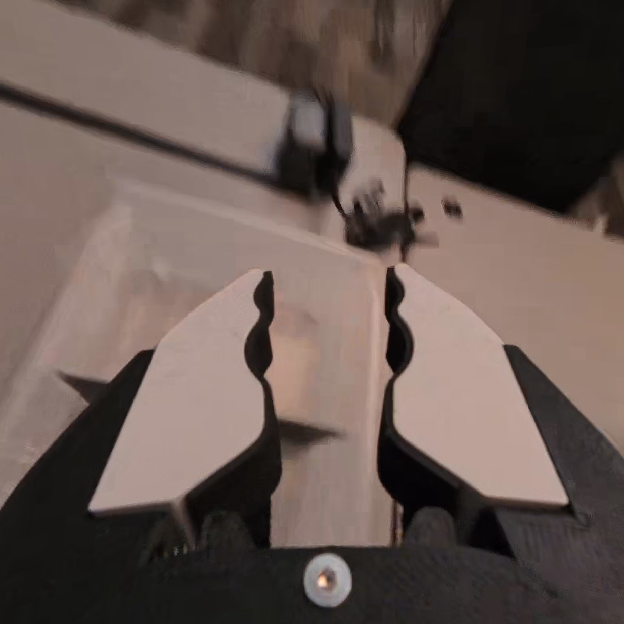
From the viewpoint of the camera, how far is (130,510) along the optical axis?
65 mm

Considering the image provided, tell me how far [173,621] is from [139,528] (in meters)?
0.017

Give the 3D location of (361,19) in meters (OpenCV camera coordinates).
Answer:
(0.265, -1.515, 2.034)

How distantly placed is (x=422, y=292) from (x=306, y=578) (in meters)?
0.078

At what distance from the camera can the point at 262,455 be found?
73mm

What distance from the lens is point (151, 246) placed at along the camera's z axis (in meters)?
0.366

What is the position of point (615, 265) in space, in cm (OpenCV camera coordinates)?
(51.3, -8.0, 65.2)

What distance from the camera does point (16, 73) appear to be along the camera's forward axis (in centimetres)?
44.8

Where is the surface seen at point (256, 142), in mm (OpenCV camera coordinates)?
(-67, -213, 506)

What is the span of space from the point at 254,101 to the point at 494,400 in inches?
21.91

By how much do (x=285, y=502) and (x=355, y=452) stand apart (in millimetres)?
96

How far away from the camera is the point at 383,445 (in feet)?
0.251

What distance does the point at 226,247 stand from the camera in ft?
1.178

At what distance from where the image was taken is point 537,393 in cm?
8.0

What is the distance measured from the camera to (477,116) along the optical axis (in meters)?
0.674

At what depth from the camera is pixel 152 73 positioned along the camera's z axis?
1.654 ft
